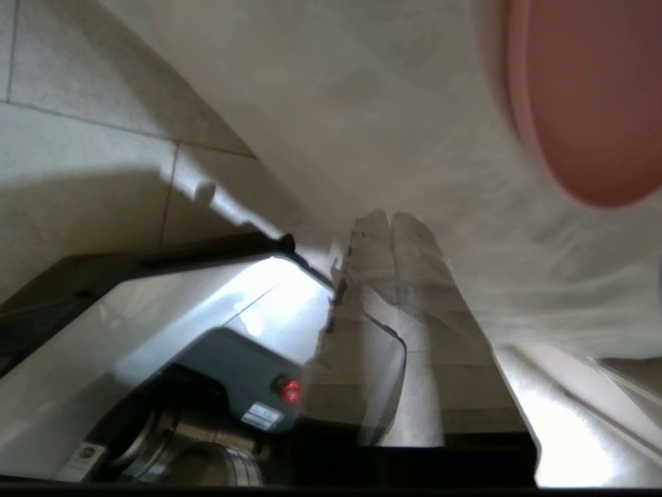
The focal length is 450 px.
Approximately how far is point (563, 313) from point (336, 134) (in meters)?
0.272

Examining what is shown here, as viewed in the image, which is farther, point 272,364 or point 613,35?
point 272,364

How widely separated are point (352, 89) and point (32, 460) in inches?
17.07

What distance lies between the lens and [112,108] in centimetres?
56.6

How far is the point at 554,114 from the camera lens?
0.247 meters

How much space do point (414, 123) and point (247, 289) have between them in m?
0.274

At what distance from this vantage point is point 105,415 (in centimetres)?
43.7

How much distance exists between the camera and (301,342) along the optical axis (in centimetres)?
49.8

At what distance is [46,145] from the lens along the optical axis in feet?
1.793

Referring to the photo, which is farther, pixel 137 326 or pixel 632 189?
pixel 137 326

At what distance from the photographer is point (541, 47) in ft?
0.733

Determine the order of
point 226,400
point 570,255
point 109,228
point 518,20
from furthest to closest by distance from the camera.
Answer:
point 109,228 → point 226,400 → point 570,255 → point 518,20

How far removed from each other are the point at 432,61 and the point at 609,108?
0.457 feet

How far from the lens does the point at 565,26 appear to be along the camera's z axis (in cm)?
22.5

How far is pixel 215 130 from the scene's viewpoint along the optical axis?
635 millimetres

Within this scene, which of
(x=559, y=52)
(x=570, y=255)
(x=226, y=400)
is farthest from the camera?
(x=226, y=400)

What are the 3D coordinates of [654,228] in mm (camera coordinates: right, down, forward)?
(239, -15, 317)

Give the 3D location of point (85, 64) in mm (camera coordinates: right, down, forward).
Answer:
(-287, -216, 540)

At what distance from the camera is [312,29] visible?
19.7cm

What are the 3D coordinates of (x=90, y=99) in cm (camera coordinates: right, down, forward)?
(-28.8, -17.9, 55.3)

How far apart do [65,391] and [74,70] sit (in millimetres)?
365

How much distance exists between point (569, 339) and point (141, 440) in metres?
0.477

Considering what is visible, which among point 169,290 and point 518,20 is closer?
point 518,20
